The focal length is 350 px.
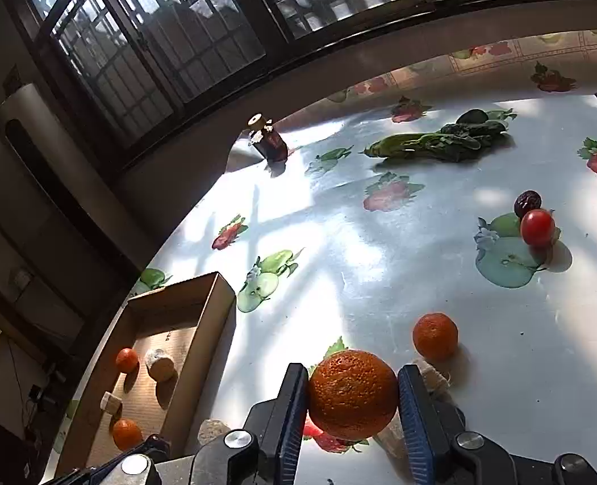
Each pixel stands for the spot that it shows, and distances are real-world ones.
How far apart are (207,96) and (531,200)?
164.2cm

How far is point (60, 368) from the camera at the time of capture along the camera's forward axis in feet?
4.965

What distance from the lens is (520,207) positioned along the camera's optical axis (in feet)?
0.837

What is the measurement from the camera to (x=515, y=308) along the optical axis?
20.6cm

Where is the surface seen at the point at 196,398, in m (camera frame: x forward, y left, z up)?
(0.300, 0.102, -0.145)

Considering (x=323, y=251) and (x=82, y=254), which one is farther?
(x=82, y=254)

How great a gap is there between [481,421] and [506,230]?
169 mm

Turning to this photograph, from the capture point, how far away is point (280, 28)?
1281mm

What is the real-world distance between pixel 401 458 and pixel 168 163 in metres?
1.880

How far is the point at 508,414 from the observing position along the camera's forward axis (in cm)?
15.8

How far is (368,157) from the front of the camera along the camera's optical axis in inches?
19.73

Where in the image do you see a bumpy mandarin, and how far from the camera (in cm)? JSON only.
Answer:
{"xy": [353, 395], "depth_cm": 10.3}

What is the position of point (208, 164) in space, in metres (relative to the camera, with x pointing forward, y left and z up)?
(1.708, 0.461, 0.400)

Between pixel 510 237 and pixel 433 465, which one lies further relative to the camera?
pixel 510 237

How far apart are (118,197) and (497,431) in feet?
7.359

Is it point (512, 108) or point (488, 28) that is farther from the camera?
point (488, 28)

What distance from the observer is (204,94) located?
159.2cm

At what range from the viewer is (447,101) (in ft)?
1.732
